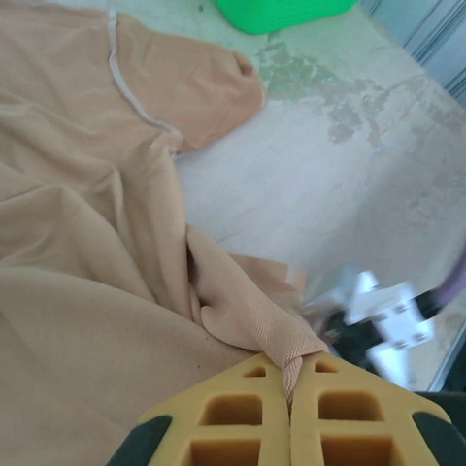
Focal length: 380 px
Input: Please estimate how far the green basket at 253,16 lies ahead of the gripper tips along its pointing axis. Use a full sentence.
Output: The axial distance from the jaws to the green basket at 253,16 is 39.7 cm.
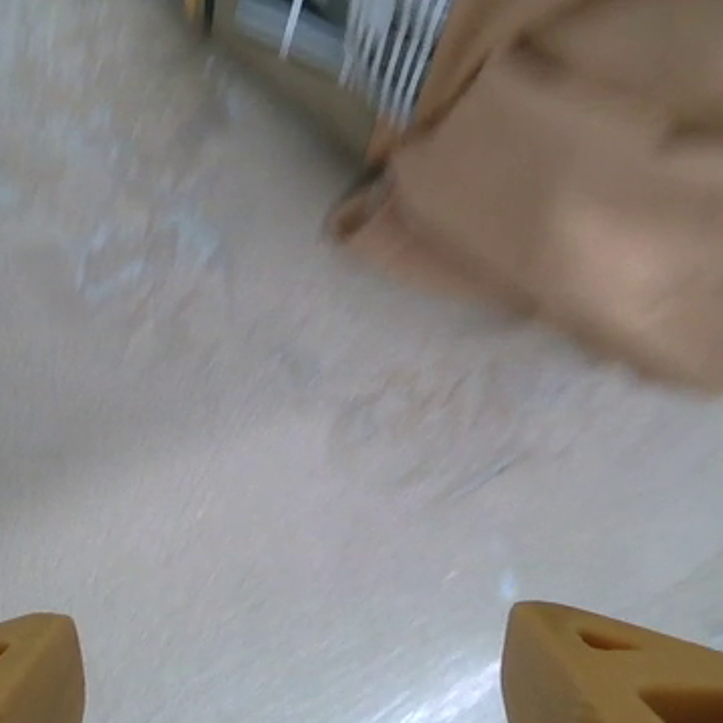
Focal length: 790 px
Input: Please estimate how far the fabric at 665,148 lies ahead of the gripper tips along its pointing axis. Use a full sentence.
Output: The axial distance from the jaws to the fabric at 665,148 is 7.0 cm.
